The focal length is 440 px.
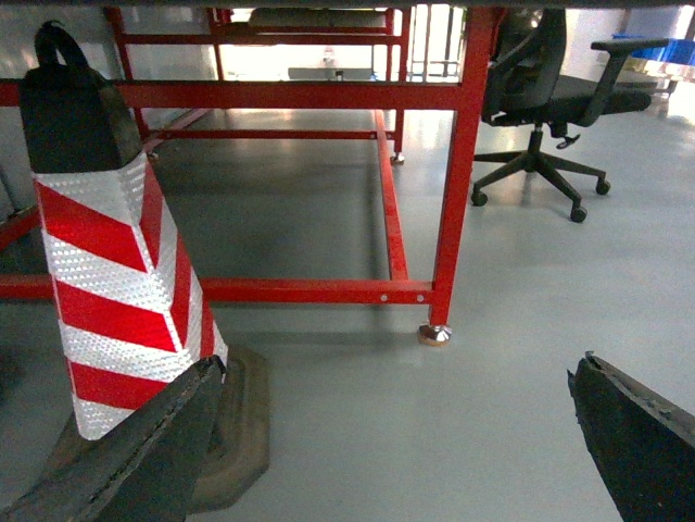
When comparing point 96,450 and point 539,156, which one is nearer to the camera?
point 96,450

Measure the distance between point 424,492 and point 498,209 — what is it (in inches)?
49.01

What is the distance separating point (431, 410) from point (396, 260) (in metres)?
0.377

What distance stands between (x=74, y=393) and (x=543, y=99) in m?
1.546

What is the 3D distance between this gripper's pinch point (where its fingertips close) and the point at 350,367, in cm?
87.9

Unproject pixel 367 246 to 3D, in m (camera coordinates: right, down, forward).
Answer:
(0.043, -0.083, 1.429)

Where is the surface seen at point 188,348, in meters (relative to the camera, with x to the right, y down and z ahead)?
(-0.254, 0.117, 0.668)

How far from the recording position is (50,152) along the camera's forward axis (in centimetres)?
51.5

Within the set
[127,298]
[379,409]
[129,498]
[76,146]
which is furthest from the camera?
[379,409]

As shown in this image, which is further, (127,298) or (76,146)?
(127,298)

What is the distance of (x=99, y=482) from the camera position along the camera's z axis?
6.6 centimetres

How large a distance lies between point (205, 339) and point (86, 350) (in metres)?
0.178

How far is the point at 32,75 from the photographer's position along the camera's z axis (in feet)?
1.664

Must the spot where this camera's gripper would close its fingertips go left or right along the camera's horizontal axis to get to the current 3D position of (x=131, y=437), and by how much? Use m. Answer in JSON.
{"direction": "left", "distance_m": 0.047}

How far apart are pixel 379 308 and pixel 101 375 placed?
2.195ft

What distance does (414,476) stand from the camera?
0.742m

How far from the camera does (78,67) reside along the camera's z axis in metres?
0.499

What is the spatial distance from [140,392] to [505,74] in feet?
4.975

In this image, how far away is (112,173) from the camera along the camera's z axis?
533 millimetres

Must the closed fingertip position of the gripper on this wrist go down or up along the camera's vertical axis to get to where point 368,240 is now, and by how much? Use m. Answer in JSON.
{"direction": "up", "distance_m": 0.127}

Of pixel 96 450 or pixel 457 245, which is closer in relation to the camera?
pixel 96 450

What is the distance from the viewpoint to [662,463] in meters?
0.072

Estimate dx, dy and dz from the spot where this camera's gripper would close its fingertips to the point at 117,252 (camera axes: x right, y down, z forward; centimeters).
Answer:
(-31.9, -4.8, 46.9)

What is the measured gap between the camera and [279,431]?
816mm

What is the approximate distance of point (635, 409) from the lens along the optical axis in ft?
0.253

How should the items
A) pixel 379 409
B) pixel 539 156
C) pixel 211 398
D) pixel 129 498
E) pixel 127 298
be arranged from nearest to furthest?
1. pixel 129 498
2. pixel 211 398
3. pixel 127 298
4. pixel 379 409
5. pixel 539 156

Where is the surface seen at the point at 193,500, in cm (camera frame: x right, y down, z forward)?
(-25.0, 35.7, 67.9)
